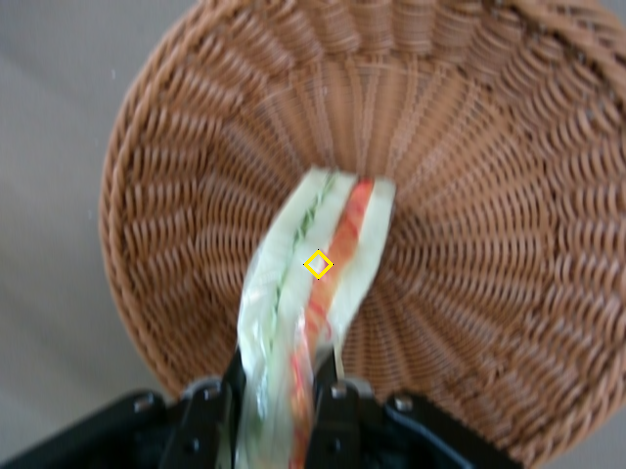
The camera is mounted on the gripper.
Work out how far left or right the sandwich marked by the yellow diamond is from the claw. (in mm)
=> 13 millimeters to the right
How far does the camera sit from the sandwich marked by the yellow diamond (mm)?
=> 159 millimeters
